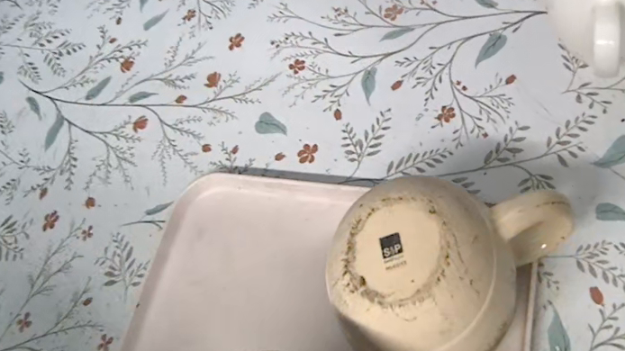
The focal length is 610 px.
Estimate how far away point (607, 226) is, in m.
0.359
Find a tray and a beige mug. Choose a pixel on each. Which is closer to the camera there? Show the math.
Tray: at (233, 292), depth ≈ 41.7 cm
Beige mug: at (425, 254), depth ≈ 28.9 cm
Compare the depths: 28.9 < 41.7
Answer: beige mug
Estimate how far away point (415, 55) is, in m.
0.467
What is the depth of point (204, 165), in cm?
48.5
